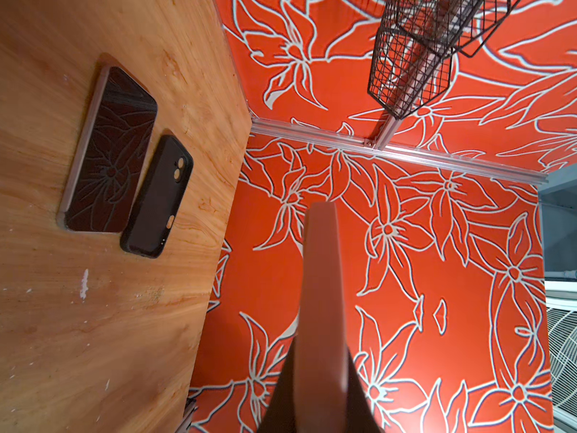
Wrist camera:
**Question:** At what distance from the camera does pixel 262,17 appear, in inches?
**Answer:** Approximately 17.4 in.

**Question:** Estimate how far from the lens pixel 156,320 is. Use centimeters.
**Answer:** Somewhere near 40.2 cm.

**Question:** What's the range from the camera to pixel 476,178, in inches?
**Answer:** I'd say 28.3 in.

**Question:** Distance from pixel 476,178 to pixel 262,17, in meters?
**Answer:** 0.742 m

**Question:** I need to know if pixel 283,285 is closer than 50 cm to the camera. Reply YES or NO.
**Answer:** NO

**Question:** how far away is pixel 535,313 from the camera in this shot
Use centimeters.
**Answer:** Around 63.5 cm.

